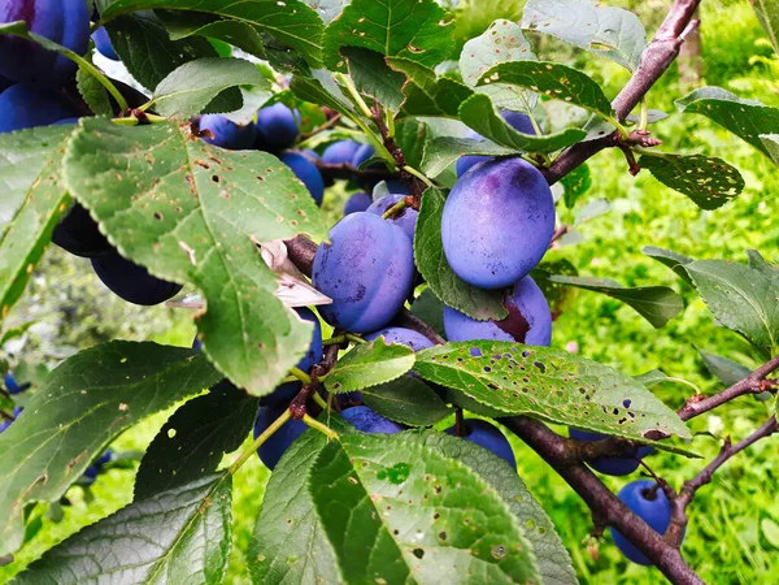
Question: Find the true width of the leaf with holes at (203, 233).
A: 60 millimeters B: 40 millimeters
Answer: B: 40 millimeters

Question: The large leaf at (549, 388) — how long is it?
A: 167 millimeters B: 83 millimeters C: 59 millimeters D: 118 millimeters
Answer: B: 83 millimeters

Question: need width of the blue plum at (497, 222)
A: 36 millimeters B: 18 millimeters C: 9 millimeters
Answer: A: 36 millimeters

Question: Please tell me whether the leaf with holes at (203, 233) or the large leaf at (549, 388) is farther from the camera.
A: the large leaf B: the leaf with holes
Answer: A: the large leaf

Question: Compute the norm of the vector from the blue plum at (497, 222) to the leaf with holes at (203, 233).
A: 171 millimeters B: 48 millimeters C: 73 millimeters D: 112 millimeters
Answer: D: 112 millimeters

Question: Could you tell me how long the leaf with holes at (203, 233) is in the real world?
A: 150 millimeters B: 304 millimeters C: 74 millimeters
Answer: C: 74 millimeters

